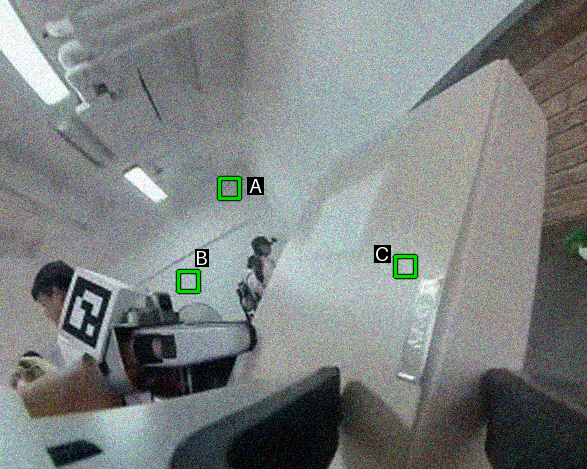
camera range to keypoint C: 0.10 metres
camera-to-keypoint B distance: 5.09 metres
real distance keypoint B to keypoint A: 1.69 metres
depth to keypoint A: 5.32 metres
